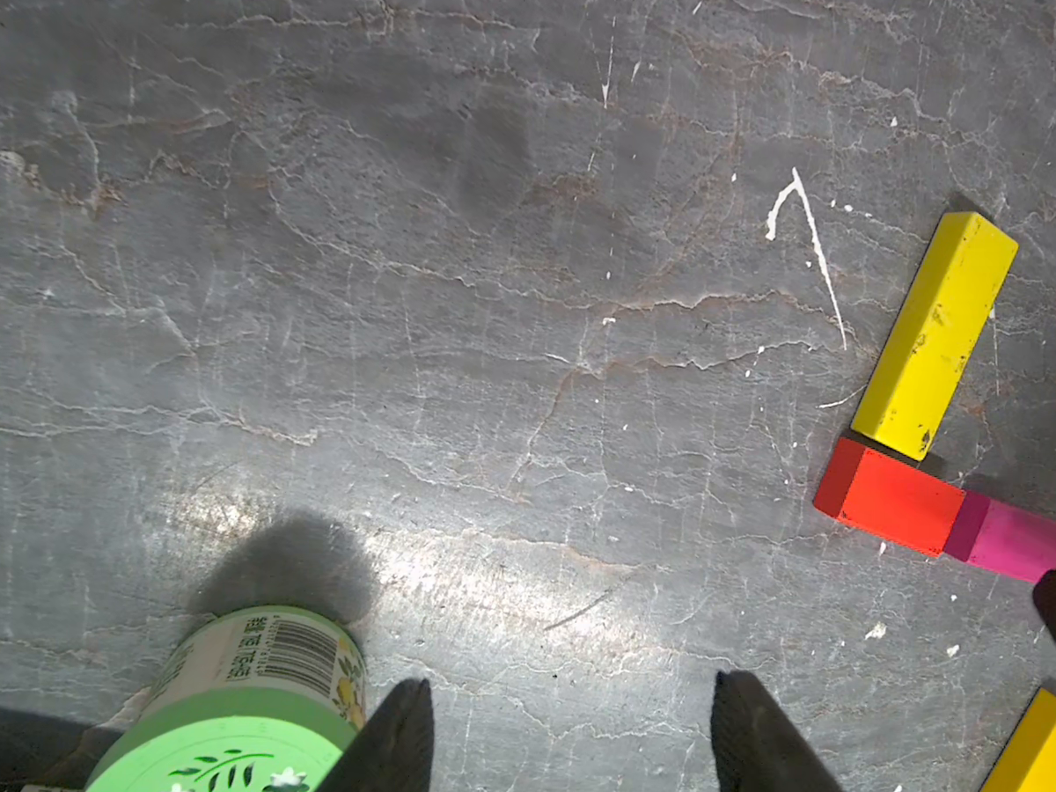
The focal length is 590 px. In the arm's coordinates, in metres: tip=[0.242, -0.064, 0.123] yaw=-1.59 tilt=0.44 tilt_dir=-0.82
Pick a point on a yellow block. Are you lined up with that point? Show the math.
Yellow block: pixel (955, 289)
Spot straight below the gripper: (470, 491)
Error right in the picture ≈ 0.184 m
Error up in the picture ≈ 0.061 m
Picture right, in the arm's axes = (cos(yaw), sin(yaw)) = (cos(-1.59), sin(-1.59)) = (-0.019, -1.000)
Picture up, in the arm's axes = (-sin(yaw), cos(yaw)) = (1.000, -0.019)
Move = error right × picture right + error up × picture up = 0.184 × (-0.019, -1.000) + 0.061 × (1.000, -0.019) = (0.058, -0.185) m
Goal = tip + move = (0.242, -0.064) + (0.058, -0.185) = (0.300, -0.249) m
Distance to move = √(0.058² + (-0.185)²) = 0.194 m
Lined up (within 0.02 m)? 0.194 ≥ 0.02, so no
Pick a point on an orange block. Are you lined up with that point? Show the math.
Orange block: pixel (878, 495)
Spot straight below the gripper: (470, 491)
Error right in the picture ≈ 0.155 m
Error up in the picture ≈ -0.014 m
Picture right, in the arm's axes = (cos(yaw), sin(yaw)) = (cos(-1.59), sin(-1.59)) = (-0.019, -1.000)
Picture up, in the arm's axes = (-sin(yaw), cos(yaw)) = (1.000, -0.019)
Move = error right × picture right + error up × picture up = 0.155 × (-0.019, -1.000) + (-0.014) × (1.000, -0.019) = (-0.017, -0.155) m
Goal = tip + move = (0.242, -0.064) + (-0.017, -0.155) = (0.225, -0.219) m
Distance to move = √((-0.017)² + (-0.155)²) = 0.156 m
Lined up (within 0.02 m)? 0.156 ≥ 0.02, so no
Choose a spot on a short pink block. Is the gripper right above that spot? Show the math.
Short pink block: pixel (1001, 539)
Spot straight below the gripper: (470, 491)
Error right in the picture ≈ 0.222 m
Error up in the picture ≈ -0.039 m
Picture right, in the arm's axes = (cos(yaw), sin(yaw)) = (cos(-1.59), sin(-1.59)) = (-0.019, -1.000)
Picture up, in the arm's axes = (-sin(yaw), cos(yaw)) = (1.000, -0.019)
Move = error right × picture right + error up × picture up = 0.222 × (-0.019, -1.000) + (-0.039) × (1.000, -0.019) = (-0.043, -0.221) m
Goal = tip + move = (0.242, -0.064) + (-0.043, -0.221) = (0.199, -0.285) m
Distance to move = √((-0.043)² + (-0.221)²) = 0.225 m
Lined up (within 0.02 m)? 0.225 ≥ 0.02, so no
